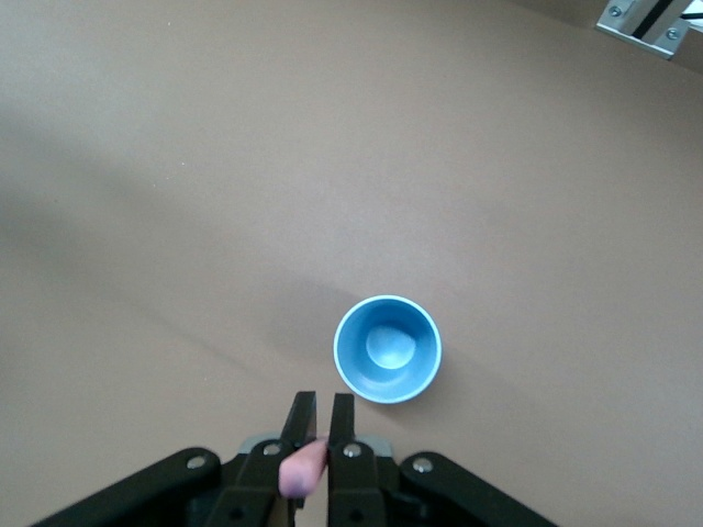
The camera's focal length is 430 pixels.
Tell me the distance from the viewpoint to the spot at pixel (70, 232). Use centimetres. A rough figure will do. 47 centimetres.
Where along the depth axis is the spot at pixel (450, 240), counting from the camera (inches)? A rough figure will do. 17 inches.
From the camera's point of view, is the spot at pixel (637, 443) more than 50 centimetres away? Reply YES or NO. NO.
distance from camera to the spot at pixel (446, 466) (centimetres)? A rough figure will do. 11 centimetres.
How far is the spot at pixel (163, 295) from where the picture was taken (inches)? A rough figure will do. 18 inches.
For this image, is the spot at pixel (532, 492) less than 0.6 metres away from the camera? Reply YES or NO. YES.
